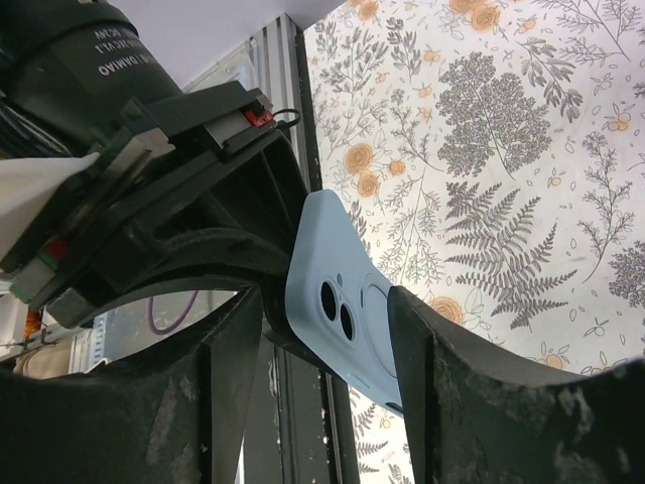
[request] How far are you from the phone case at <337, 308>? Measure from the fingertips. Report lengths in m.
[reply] About 0.012 meters
